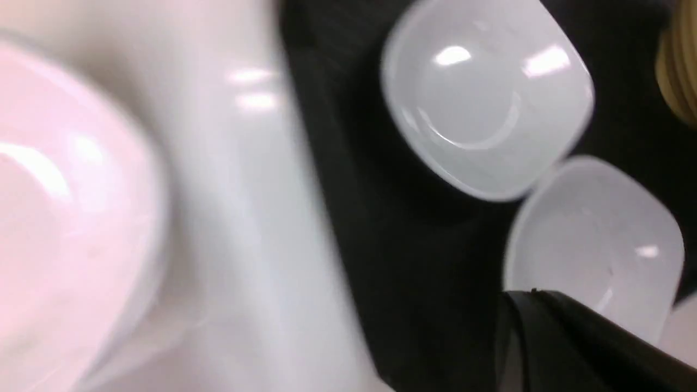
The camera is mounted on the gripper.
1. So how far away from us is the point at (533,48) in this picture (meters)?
Approx. 0.306 meters
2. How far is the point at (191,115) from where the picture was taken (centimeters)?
Approx. 25.8 centimeters
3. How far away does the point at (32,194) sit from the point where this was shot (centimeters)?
Approx. 16.9 centimeters
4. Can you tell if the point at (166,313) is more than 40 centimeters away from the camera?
No
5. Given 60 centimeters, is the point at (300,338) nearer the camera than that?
Yes
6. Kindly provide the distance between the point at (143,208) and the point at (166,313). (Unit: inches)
Approx. 4.0 inches
